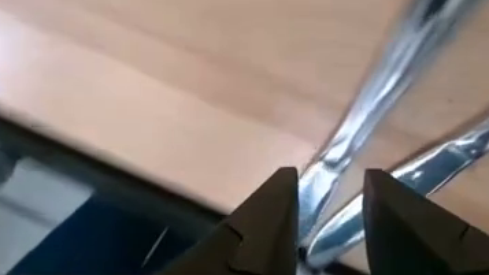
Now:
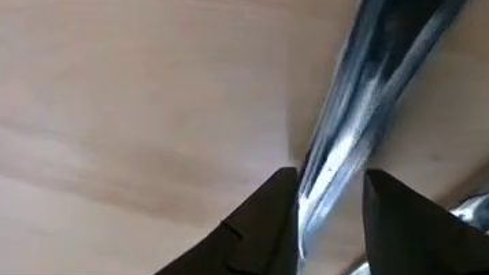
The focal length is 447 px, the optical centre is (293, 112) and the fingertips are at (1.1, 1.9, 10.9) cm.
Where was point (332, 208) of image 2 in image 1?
[373, 129]
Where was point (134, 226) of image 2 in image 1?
[229, 123]
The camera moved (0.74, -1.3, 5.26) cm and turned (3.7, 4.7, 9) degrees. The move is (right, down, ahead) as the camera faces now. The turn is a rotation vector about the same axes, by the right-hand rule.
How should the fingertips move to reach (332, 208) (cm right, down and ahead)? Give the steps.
In image 1: (373, 129)
Lens distortion: small
Corrected for the turn = (373, 129) rotated by (-3.7, -4.7, -9) degrees = (340, 148)
Disparity in y = 148 - 208 = -60 px
Pixels from centre = 148 - 112 = 36 px
Depth = (focal length × move down - pixels from centre × move ahead) / disparity = (447 × (-1.3) - 36 × 5.26) / (-60) = (-581.1 - 189.36) / (-60) = -770.46 / (-60) = 12.8 cm
Right of the camera = (x - centre x) × depth / focal length = (332 - 293) × 12.8 / 447 = 1.1 cm
Down from the camera = (y - centre y) × depth / focal length = (208 - 112) × 12.8 / 447 = 2.7 cm
From the fingertips = (right, down, depth) - fingertips = (1.1, 2.7, 12.8) - (1.1, 1.9, 10.9) = (0.0, 0.8, 1.9) cm
Between the fingers? maybe
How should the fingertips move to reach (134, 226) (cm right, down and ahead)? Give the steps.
In image 1: (229, 123)
Lens distortion: small
Corrected for the turn = (229, 123) rotated by (-3.7, -4.7, -9) degrees = (196, 165)
Disparity in x = 196 - 134 = 62 px
Pixels from centre = 196 - 293 = -97 px
Depth = (focal length × move right - pixels from centre × move ahead) / disparity = (447 × 0.74 - (-97) × 5.26) / 62 = (330.78 - (-510.22)) / 62 = 841 / 62 = 13.6 cm
Right of the camera = (x - centre x) × depth / focal length = (134 - 293) × 13.6 / 447 = -4.8 cm
Down from the camera = (y - centre y) × depth / focal length = (226 - 112) × 13.6 / 447 = 3.5 cm
From the fingertips = (right, down, depth) - fingertips = (-4.8, 3.5, 13.6) - (1.1, 1.9, 10.9) = (-5.9, 1.6, 2.7) cm
Between the fingers? no
